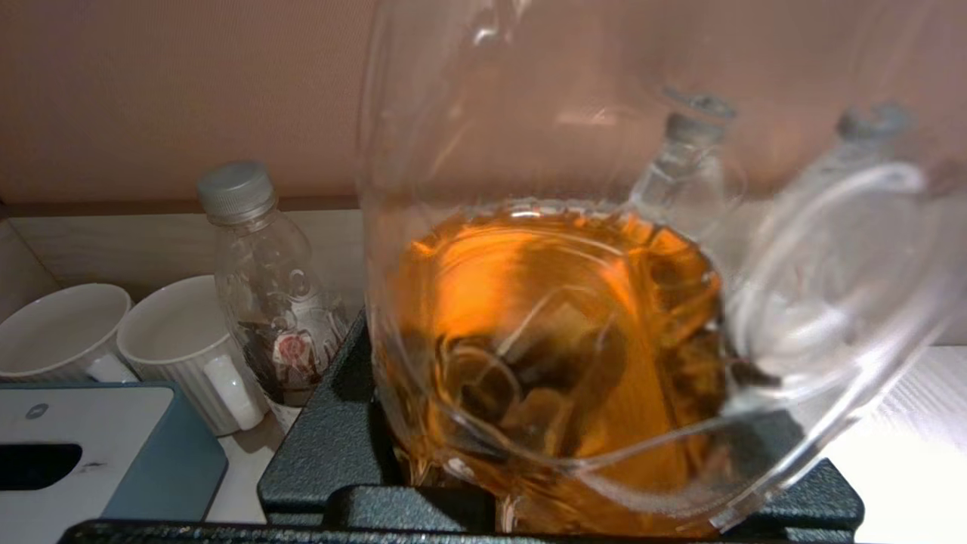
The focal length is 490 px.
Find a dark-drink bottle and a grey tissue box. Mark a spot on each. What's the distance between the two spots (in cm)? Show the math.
Dark-drink bottle: pixel (264, 279), depth ≈ 26.0 cm
Grey tissue box: pixel (82, 445), depth ≈ 28.4 cm
Offset across the image ≈ 15.2 cm
Depth offset = 28.4 - 26.0 = 2.4 cm
Distance = √(offset across the image² + depth offset²) = √(15.2² + 2.4²) = 15.4 cm
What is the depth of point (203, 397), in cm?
33.1
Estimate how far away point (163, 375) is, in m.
0.329
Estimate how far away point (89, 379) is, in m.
0.342
